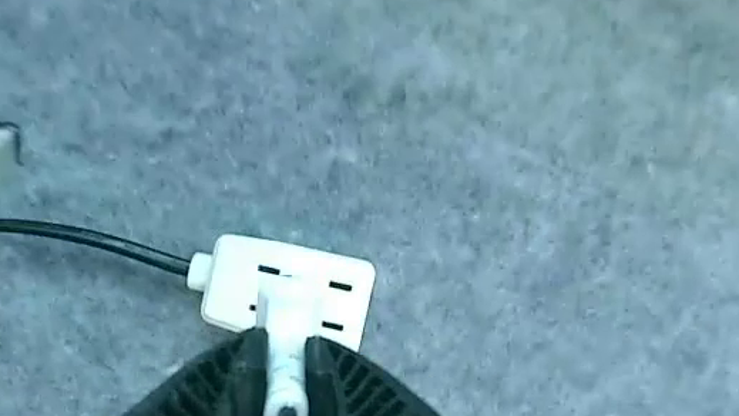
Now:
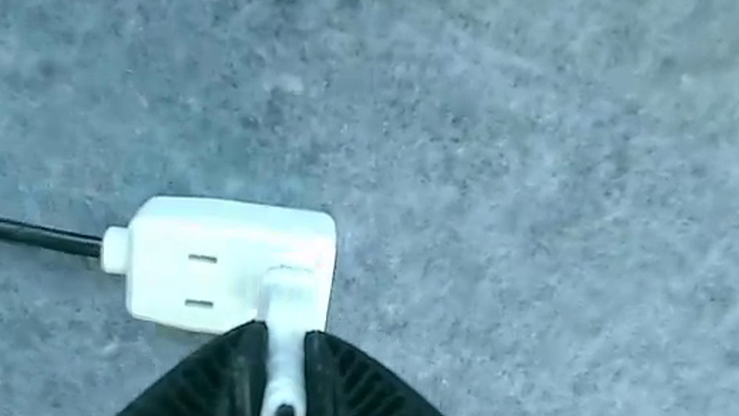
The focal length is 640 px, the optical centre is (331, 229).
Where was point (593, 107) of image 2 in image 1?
[580, 191]
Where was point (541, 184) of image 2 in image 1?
[540, 250]
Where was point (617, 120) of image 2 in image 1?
[599, 202]
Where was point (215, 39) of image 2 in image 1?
[295, 122]
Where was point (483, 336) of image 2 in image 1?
[492, 384]
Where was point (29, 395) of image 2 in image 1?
[95, 409]
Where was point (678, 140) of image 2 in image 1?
[649, 221]
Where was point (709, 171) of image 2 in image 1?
[676, 248]
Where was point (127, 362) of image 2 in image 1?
hidden
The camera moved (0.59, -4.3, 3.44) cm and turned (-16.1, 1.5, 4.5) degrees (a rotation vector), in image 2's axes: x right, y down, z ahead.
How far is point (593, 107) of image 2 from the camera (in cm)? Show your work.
Match in image 1: (580, 191)
Lens distortion: small
Without the rotation = (580, 191) rotated by (16.1, -1.5, -4.5) degrees = (565, -17)
Disparity in y = -17 - 107 = -124 px
Pixels from centre = -17 - 229 = -246 px
Depth = (focal length · move down - pixels from centre · move ahead) / disparity = (640 · (-4.3) - (-246) · 3.44) / (-124) = (-2752 - (-846.24)) / (-124) = -1905.76 / (-124) = 15.4 cm
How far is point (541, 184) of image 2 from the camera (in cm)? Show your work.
Match in image 1: (540, 250)
Lens distortion: small
Without the rotation = (540, 250) rotated by (16.1, -1.5, -4.5) degrees = (522, 51)
Disparity in y = 51 - 184 = -133 px
Pixels from centre = 51 - 229 = -178 px
Depth = (focal length · move down - pixels from centre · move ahead) / disparity = (640 · (-4.3) - (-178) · 3.44) / (-133) = (-2752 - (-612.32)) / (-133) = -2139.68 / (-133) = 16.1 cm
